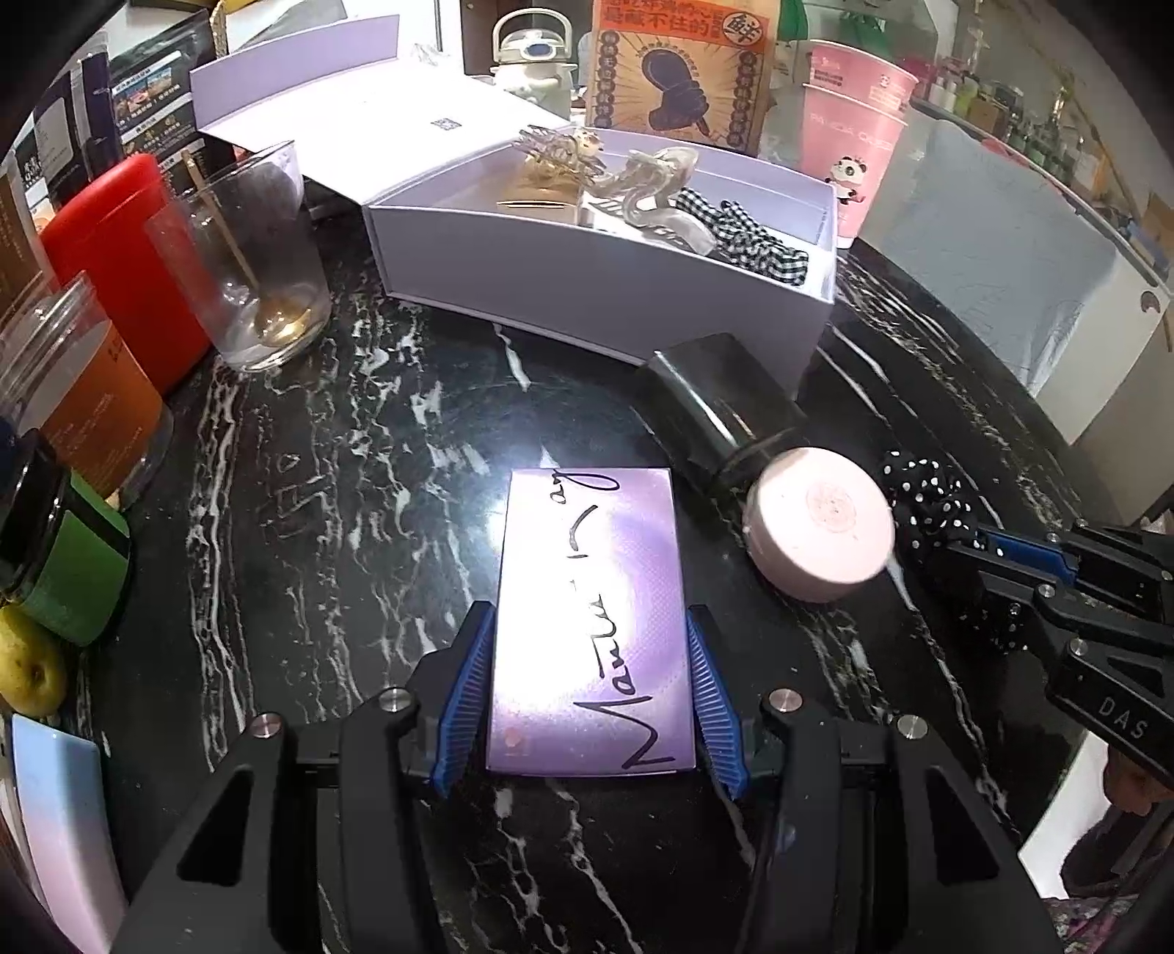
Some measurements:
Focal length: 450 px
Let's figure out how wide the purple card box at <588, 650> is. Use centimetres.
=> 4.8 cm.
